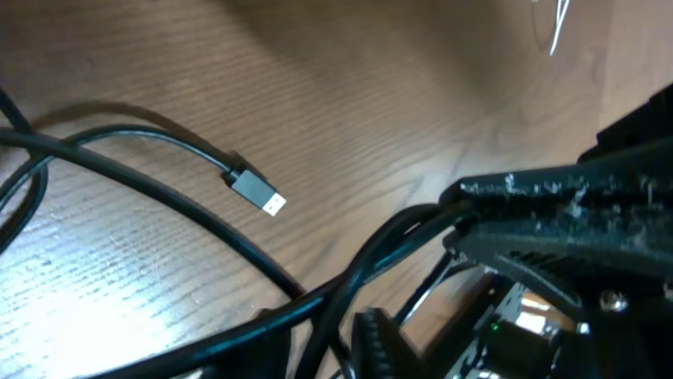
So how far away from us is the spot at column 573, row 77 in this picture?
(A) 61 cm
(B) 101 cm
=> A
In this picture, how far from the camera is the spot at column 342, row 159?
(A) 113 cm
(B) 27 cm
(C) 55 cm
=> B
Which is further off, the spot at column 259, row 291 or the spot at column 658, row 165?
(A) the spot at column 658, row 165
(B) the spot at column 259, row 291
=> B
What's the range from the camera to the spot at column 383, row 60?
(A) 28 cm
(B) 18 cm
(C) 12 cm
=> A
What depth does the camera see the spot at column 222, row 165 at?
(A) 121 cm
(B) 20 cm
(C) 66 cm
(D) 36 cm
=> B
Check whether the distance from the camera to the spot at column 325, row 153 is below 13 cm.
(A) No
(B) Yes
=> A
